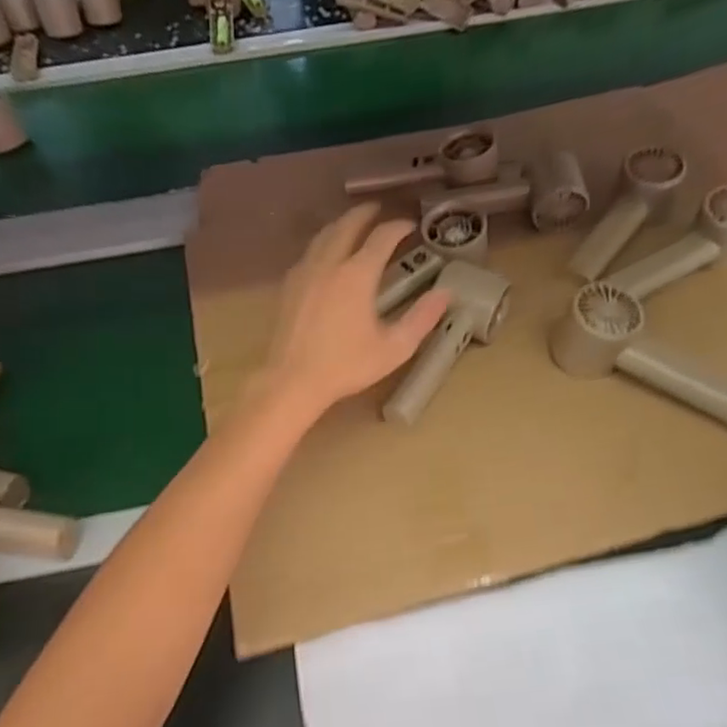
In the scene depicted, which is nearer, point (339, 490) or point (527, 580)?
point (527, 580)

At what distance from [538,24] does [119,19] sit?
2.190 ft

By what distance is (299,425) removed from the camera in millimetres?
357

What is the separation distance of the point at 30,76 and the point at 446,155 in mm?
656

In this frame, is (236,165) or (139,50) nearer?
(236,165)

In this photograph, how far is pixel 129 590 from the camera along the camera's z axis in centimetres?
29.3

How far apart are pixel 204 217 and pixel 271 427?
36.9 centimetres

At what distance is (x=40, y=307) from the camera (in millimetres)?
652

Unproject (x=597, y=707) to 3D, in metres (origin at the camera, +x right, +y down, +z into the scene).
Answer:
(0.143, 0.210, 0.369)

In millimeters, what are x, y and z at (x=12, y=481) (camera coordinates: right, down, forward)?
(-266, 90, 458)

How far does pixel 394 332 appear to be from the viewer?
1.290 feet

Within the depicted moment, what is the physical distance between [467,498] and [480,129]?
0.37 meters

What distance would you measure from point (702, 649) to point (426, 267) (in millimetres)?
334

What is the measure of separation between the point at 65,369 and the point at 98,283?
0.337 ft

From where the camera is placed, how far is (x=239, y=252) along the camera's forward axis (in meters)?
0.60

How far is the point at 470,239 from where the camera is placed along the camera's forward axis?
0.53m

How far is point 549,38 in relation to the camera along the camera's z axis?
99.0cm

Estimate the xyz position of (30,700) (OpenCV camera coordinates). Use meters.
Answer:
(-0.148, 0.149, 0.267)

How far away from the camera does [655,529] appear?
1.370 feet

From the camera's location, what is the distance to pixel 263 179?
2.210 ft

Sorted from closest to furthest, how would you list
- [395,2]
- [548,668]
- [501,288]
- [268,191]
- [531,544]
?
[548,668] < [531,544] < [501,288] < [268,191] < [395,2]

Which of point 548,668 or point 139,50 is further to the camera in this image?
point 139,50

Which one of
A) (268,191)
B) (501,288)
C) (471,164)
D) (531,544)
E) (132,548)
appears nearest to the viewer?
(132,548)
